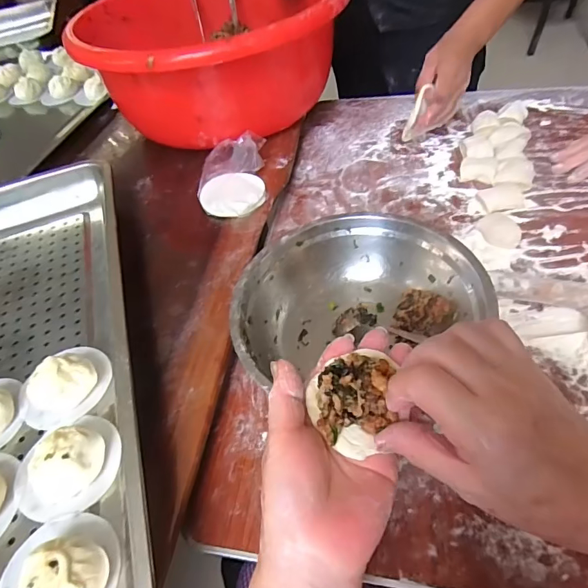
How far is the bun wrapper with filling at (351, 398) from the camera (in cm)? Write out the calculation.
Opposite edges: (357, 349), (357, 461)
True size ≈ 7.0 cm
Size in pixels = 461 - 349 = 112 px
Focal length ≈ 420 px
Depth = focal length * true size / size in pixels = 420 * 7.0 / 112 = 26.2 cm
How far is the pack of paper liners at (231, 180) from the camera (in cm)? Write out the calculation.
Opposite edges: (241, 135), (241, 217)
True size ≈ 11.1 cm
Size in pixels = 217 - 135 = 82 px
Depth = focal length * true size / size in pixels = 420 * 11.1 / 82 = 56.9 cm
